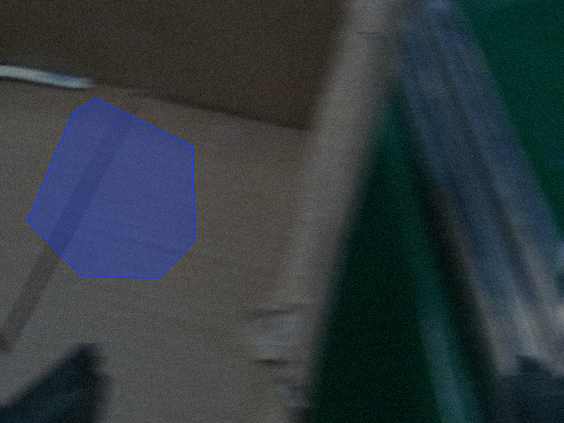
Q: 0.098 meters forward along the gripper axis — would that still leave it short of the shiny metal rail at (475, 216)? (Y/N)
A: Y
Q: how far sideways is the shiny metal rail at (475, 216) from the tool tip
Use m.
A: Roughly 0.122 meters right.
